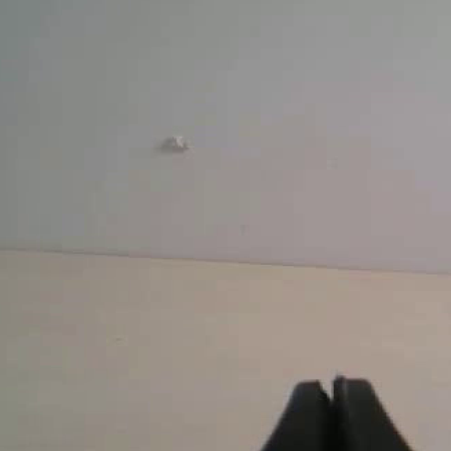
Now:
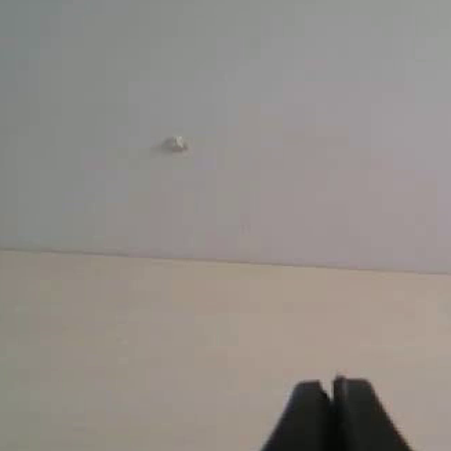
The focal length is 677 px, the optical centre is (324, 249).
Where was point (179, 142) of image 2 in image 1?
[180, 142]
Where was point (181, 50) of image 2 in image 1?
[180, 50]
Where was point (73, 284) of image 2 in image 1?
[73, 284]
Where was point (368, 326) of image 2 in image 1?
[368, 326]
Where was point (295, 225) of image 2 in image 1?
[295, 225]
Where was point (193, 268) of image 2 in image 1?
[193, 268]
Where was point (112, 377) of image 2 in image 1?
[111, 377]
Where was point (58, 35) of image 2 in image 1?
[58, 35]
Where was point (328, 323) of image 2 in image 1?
[328, 323]
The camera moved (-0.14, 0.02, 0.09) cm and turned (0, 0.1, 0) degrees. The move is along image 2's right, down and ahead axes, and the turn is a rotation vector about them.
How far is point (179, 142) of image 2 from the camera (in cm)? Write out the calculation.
Match in image 1: (180, 142)
Lens distortion: small
With the camera's turn undone = (180, 142) rotated by (0, -0.1, 0) degrees = (179, 142)
Parallax in x = 179 - 179 = 0 px, too small to triangulate
Depth ~ 67.6 cm
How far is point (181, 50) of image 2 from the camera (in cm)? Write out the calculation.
Match in image 1: (180, 50)
Lens distortion: small
With the camera's turn undone = (180, 50) rotated by (0, -0.1, 0) degrees = (179, 50)
Parallax in x = 179 - 181 = -2 px, too small to triangulate
Depth ~ 64.2 cm
